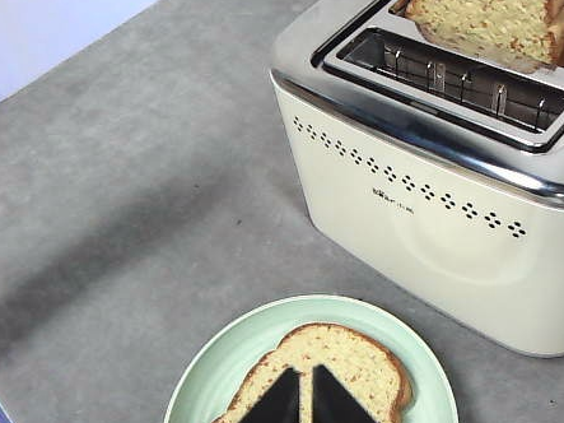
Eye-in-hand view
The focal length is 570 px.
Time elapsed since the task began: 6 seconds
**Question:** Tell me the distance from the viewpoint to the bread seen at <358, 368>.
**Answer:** 0.401 m

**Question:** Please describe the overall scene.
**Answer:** A cream toaster with a shiny metallic top stands on a grey surface, with a slice of bread in one slot and the other slot empty. In front of it, another slice of bread lies on a pale green plate. The dark tips of a gripper appear at the bottom edge, over the bread on the plate.

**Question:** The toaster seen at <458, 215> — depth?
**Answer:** 0.322 m

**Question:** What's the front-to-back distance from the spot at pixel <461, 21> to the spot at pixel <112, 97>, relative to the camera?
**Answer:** 0.358 m

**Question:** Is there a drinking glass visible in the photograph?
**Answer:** No, there is not.

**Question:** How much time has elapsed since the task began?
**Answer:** 6 seconds have elapsed since the task began.

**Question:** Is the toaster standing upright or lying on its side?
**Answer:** Standing upright.

